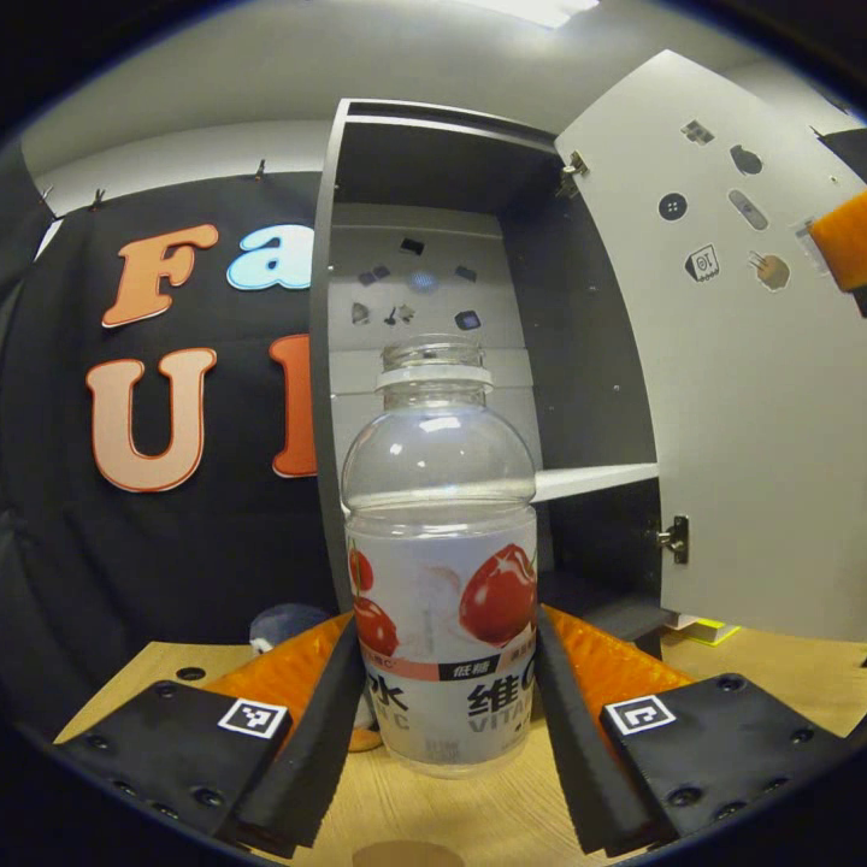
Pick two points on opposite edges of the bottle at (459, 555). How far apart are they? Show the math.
Real size ≈ 5.7 cm
Endpoints: (348, 559), (535, 553)
Size in pixels = √((535 - 348)² + (559 - 553)²) = 187 px
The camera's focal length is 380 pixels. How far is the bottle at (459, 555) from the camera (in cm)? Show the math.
Depth = focal length · real size / size in pixels = 380 · 5.7 / 187 = 11.6 cm
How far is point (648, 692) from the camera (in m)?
0.072
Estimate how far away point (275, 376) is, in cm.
59.6
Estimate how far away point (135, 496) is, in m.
0.509
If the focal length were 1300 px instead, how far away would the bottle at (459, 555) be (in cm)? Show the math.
Depth = focal length · real size / size in pixels = 1300 · 5.7 / 187 = 39.6 cm
